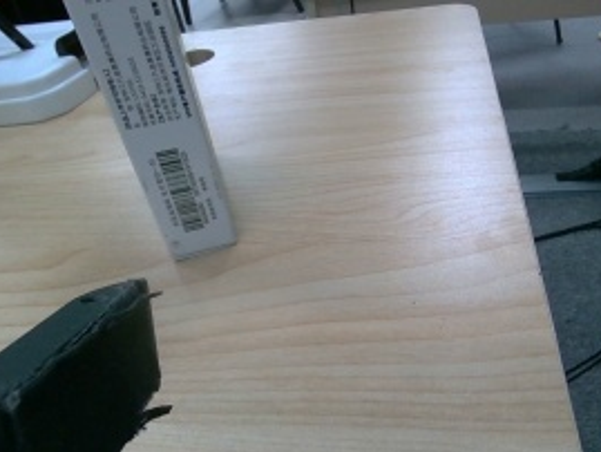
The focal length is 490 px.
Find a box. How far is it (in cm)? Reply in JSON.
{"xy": [128, 27], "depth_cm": 15.2}
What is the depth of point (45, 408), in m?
0.060
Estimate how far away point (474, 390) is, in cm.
14.3
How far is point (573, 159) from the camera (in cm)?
136.6
